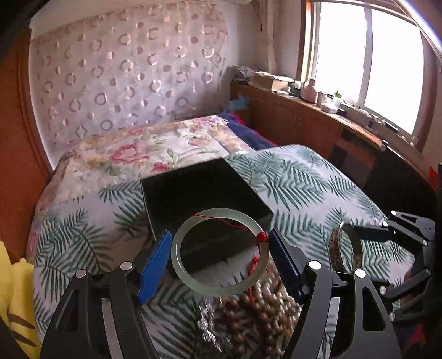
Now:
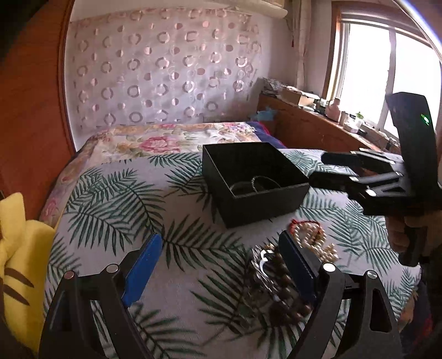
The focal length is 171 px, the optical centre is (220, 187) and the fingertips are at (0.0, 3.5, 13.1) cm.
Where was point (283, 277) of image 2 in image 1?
[234, 336]
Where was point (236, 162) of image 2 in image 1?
[184, 192]
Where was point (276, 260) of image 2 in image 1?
[227, 318]
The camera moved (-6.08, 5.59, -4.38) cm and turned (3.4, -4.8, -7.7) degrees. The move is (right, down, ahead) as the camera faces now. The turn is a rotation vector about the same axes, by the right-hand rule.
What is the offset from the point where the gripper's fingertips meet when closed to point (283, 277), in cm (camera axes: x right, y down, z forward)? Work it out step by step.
In image 1: (234, 336)
Lens distortion: too large to triangulate
Depth ≈ 14.8 cm
Right of the camera ≈ 6.4 cm
Down from the camera ≈ 9.1 cm
Offset = (right, down, depth) − fingertips = (6.4, 9.1, 14.8) − (0.0, 3.5, 13.1) = (6.4, 5.6, 1.7) cm
Between the fingers? no
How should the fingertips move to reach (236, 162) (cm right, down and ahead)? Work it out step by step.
In image 1: (184, 192)
Lens distortion: small
Without the rotation = (184, 192) rotated by (-3.4, 4.8, 7.7) degrees = (198, 198)
Parallax in x = 198 − 236 = -38 px
Pixels from centre = 198 − 220 = -22 px
Depth = (focal length × move right − pixels from centre × move ahead) ÷ parallax = (171 × (-6.08) − (-22) × (-4.38)) ÷ (-38) = (-1039.68 − 96.36) ÷ (-38) = -1136.04 ÷ (-38) = 29.9 cm
Right of the camera = (x − centre x) × depth ÷ focal length = (236 − 220) × 29.9 ÷ 171 = 2.8 cm
Down from the camera = (y − centre y) × depth ÷ focal length = (162 − 187) × 29.9 ÷ 171 = -4.4 cm
Offset = (right, down, depth) − fingertips = (2.8, -4.4, 29.9) − (0.0, 3.5, 13.1) = (2.8, -7.9, 16.8) cm
Between the fingers? no
